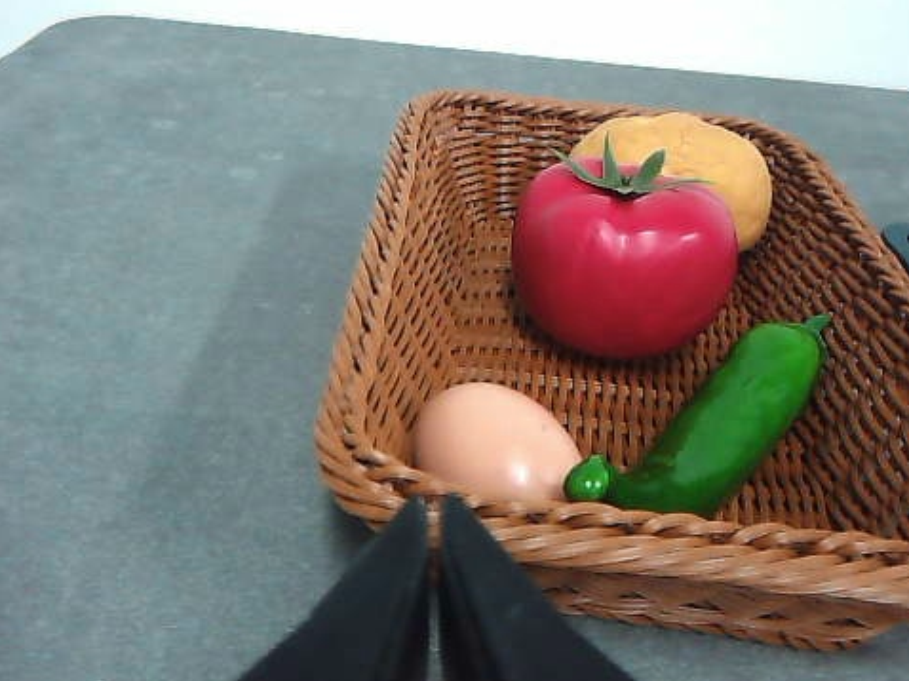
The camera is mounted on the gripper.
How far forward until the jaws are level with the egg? Approximately 10.8 centimeters.
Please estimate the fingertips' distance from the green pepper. Approximately 17.7 centimeters.
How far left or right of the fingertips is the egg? 1.5 centimeters to the right.
